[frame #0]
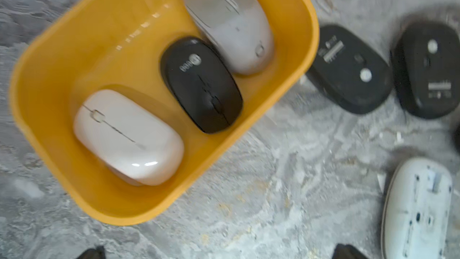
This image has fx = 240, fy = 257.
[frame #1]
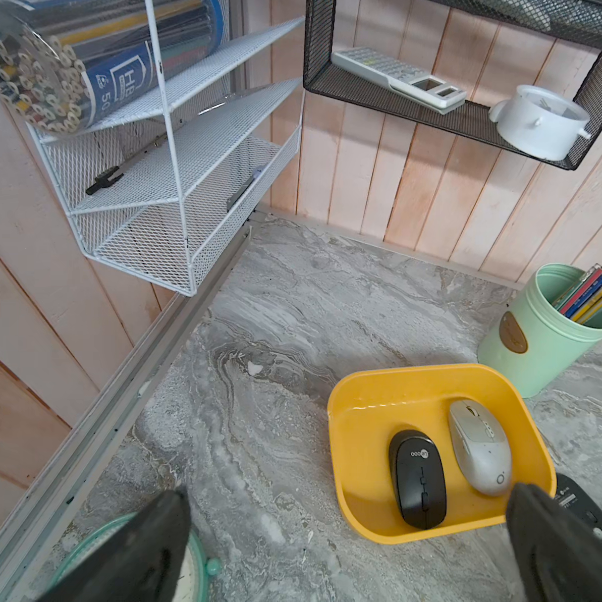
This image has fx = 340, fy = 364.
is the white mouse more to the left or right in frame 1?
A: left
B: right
B
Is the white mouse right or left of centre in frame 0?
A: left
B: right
A
